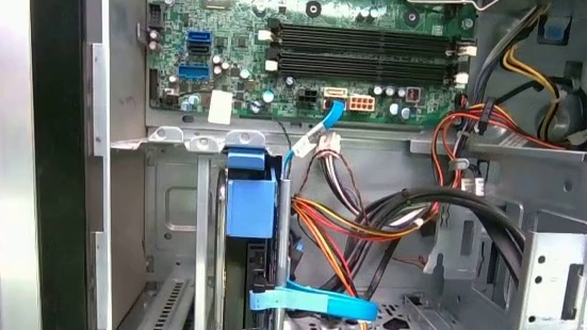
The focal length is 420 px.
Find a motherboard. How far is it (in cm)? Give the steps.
Pixel: (288, 23)
Opposite edges: (147, 24), (473, 33)
Span in the image = √((473 - 147)² + (33 - 24)²) = 326 px
Physical span ≈ 24.6 cm
Distance = focal length · physical span / span in the image = 420 · 24.6 / 326 = 31.7 cm
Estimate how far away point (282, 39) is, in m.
0.31
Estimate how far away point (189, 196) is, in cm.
34.6
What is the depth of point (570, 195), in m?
0.22
